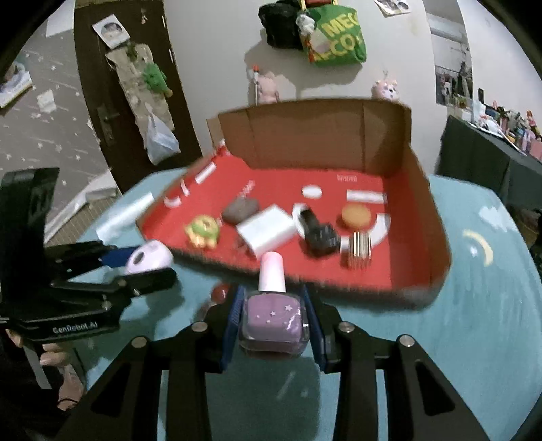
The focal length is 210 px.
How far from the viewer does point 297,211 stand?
0.289m

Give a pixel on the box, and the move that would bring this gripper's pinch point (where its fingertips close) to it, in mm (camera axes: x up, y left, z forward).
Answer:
[437,224], offset (46, -142, 8)

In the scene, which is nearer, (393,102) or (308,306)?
(308,306)

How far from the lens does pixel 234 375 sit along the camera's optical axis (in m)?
0.146

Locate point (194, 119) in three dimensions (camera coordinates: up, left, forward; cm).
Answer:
(92.4, 61.1, 138.9)

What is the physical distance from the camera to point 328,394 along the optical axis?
12.2 centimetres

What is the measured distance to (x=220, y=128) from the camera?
38.1 centimetres

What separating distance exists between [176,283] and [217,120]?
32.4 cm

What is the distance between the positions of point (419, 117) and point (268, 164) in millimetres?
1159

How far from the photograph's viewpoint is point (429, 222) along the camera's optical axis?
16.0 centimetres

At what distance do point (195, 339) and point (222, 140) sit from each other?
38.5 cm

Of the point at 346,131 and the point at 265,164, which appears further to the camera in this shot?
the point at 265,164

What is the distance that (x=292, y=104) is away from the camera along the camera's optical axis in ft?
0.994

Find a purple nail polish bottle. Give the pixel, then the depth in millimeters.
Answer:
(273,315), 103 millimeters

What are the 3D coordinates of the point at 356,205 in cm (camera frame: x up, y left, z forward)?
(3.8, -10.9, 25.0)

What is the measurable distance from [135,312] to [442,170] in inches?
62.55

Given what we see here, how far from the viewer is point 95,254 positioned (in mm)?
142

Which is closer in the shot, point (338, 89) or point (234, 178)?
point (234, 178)

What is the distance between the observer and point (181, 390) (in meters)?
0.045
